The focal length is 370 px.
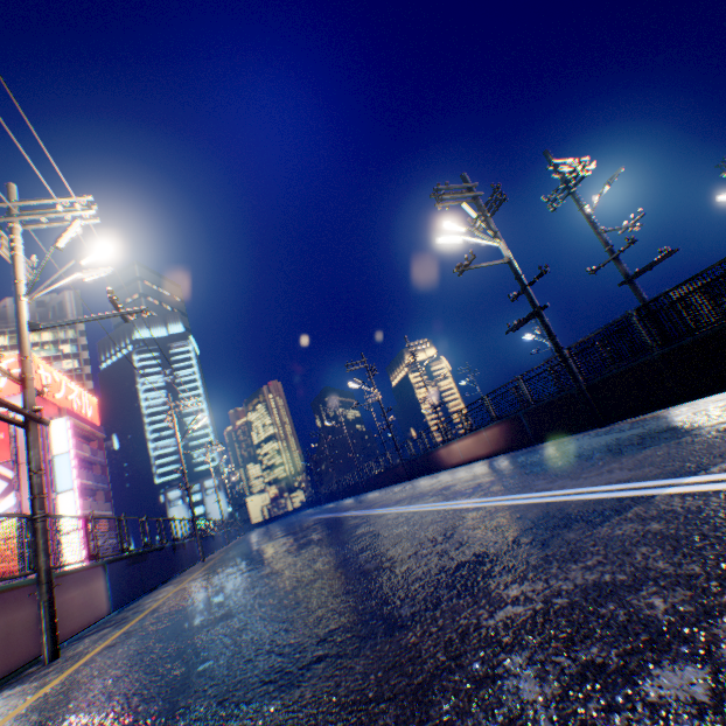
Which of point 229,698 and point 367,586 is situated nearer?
point 229,698

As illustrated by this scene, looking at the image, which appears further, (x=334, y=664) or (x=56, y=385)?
(x=56, y=385)

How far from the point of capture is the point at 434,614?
7.42 feet

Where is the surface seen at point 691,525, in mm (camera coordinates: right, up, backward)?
(1904, -948, -2177)

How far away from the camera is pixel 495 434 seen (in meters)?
16.4

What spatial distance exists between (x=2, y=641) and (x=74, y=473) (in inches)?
1370

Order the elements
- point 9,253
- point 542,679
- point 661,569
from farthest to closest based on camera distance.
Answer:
point 9,253 > point 661,569 > point 542,679

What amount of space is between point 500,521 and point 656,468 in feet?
5.38

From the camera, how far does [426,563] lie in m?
3.46

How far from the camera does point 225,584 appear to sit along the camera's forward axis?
7.25 m

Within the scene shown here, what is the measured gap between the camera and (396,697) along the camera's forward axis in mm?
1571

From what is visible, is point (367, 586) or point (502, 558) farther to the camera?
point (367, 586)

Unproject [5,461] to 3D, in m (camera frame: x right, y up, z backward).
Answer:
(-29.25, -8.12, -30.24)

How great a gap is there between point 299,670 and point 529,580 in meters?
1.46

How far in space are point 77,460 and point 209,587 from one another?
44.6 metres

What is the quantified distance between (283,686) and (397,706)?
885mm

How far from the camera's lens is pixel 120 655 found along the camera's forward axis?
4367 millimetres

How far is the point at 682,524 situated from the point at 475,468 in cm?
1174

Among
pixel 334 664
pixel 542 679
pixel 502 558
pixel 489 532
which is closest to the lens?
pixel 542 679

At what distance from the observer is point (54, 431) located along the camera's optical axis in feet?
112

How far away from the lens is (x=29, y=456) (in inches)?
264

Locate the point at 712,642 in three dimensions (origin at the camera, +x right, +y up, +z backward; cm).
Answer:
(115, -92, -124)

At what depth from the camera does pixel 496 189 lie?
12.7 metres
